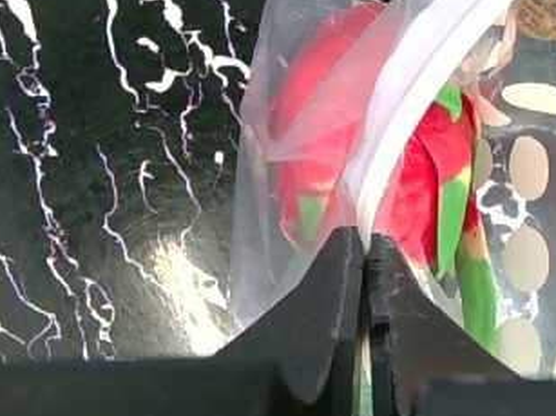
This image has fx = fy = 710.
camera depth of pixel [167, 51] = 37 centimetres
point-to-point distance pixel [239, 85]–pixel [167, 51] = 4 centimetres
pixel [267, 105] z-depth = 36 centimetres
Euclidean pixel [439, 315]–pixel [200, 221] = 28 centimetres
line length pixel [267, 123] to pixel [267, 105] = 1 centimetre
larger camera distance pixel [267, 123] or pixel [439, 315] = pixel [267, 123]
